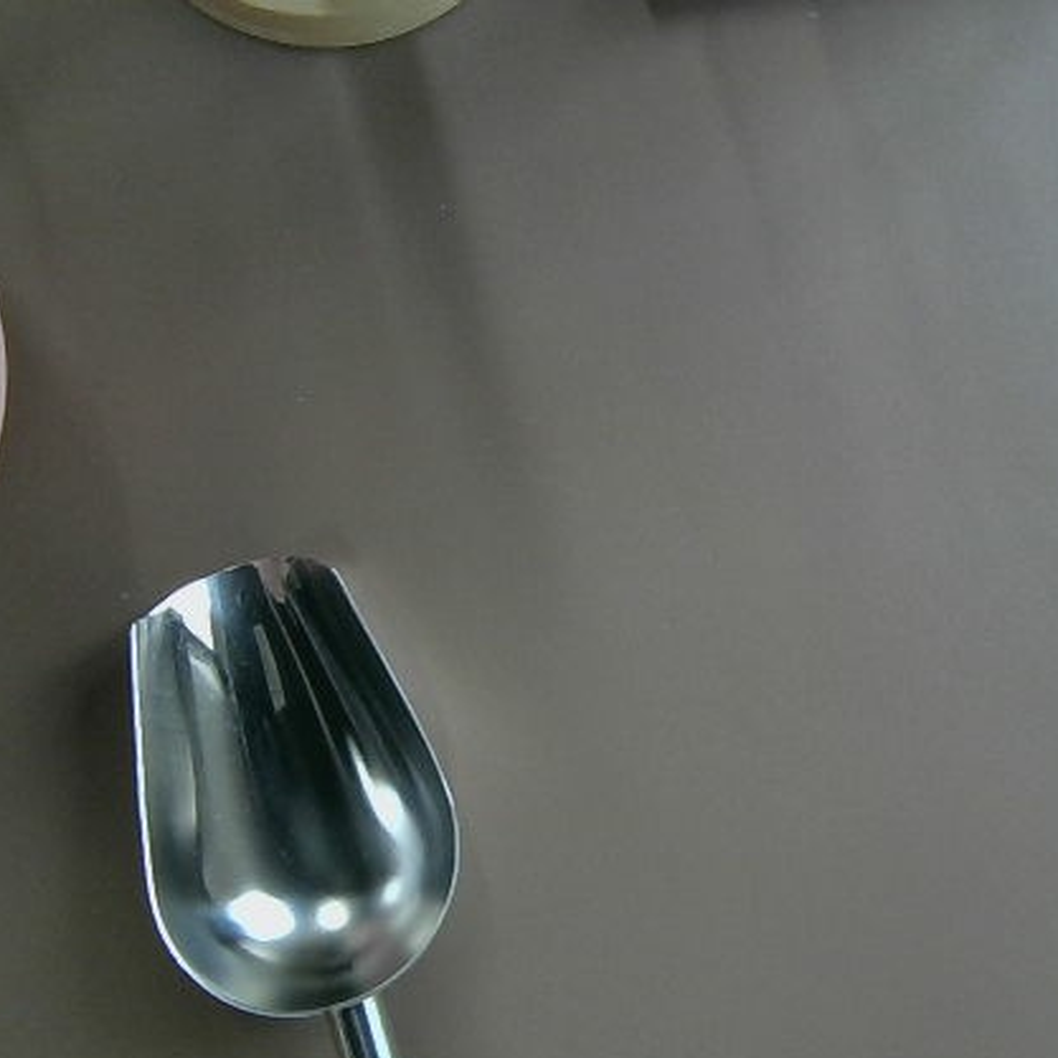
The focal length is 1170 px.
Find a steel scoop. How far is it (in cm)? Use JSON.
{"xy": [300, 815], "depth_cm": 38.2}
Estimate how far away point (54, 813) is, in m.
0.399
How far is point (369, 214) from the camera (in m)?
0.407
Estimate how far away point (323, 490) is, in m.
0.406
